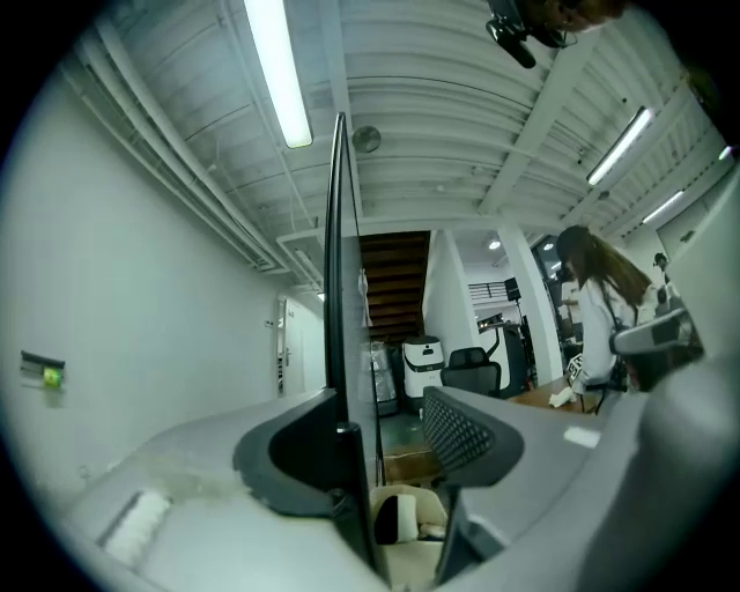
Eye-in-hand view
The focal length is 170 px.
Q: Which object, the surface at <308, 339> or the surface at <519, 278>, has more distance to the camera? Reply in plain English.
A: The farther one is the surface at <308, 339>.
Q: i need the depth for the surface at <298, 312>
Reply in plain English.
A: Maybe 3.45 m.
Q: Say the depth of the surface at <257, 184>. Reply in plain English.
A: 1.40 m from the camera.
Q: depth from camera for the surface at <236, 235>
Reply in plain English.
A: It's 1.70 m away.
Q: Is the surface at <214, 349> more remote from the camera than the surface at <369, 258>?
A: No
